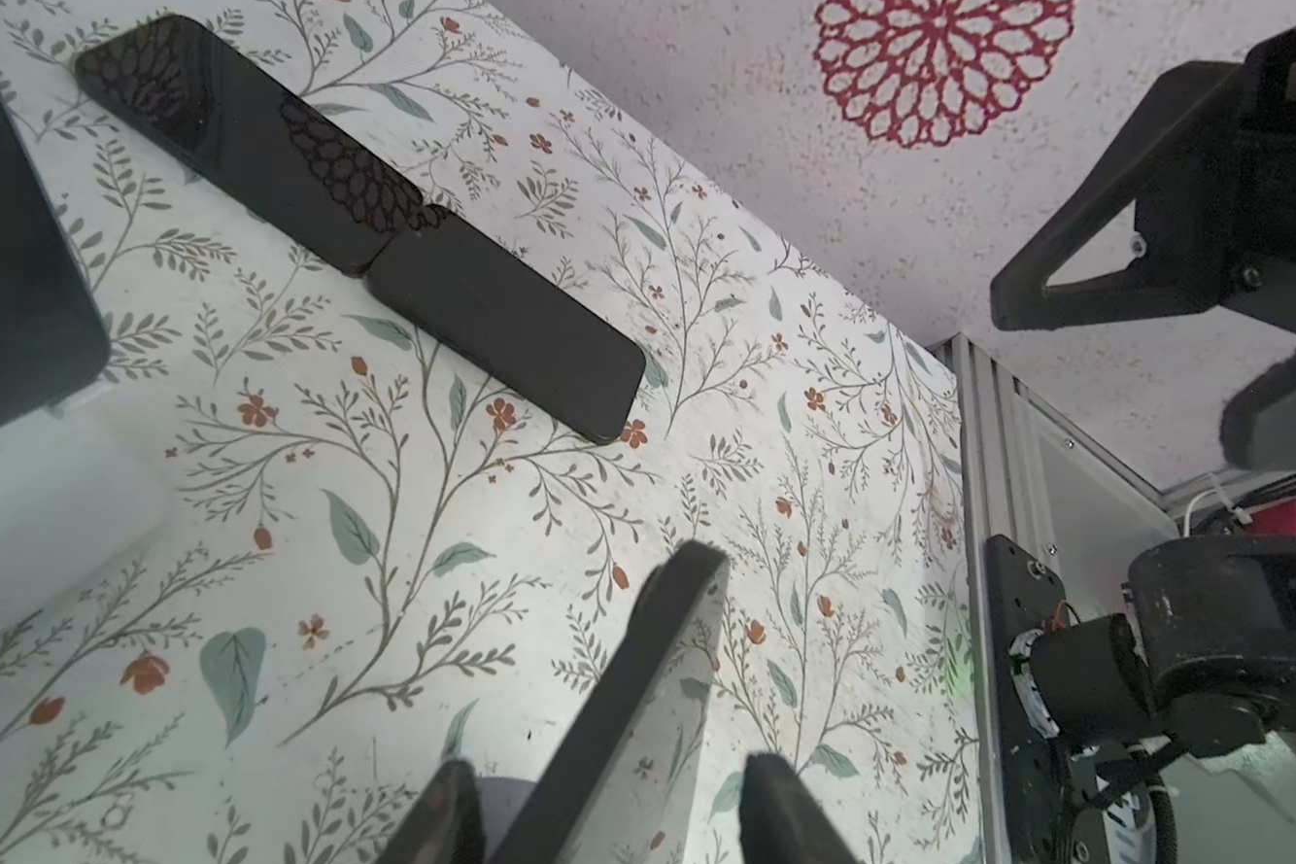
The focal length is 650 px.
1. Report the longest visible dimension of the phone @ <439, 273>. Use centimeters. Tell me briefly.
In the real world, the longest dimension of the phone @ <439, 273> is about 14.7 centimeters.
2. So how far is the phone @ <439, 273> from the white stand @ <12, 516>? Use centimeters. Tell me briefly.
distance from the phone @ <439, 273> to the white stand @ <12, 516> is roughly 19.0 centimeters
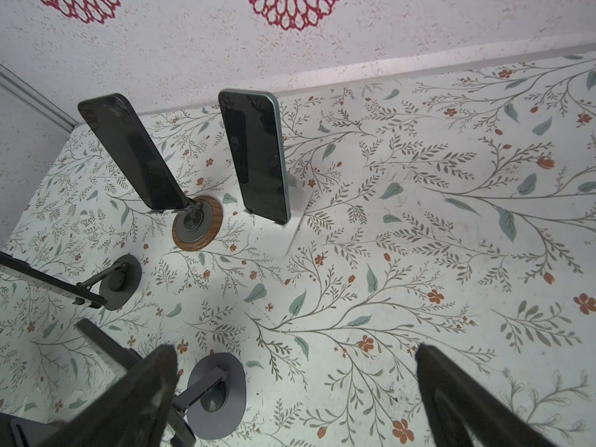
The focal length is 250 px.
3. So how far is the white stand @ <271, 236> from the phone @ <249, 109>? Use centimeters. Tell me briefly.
distance from the white stand @ <271, 236> to the phone @ <249, 109> is roughly 17.1 centimeters
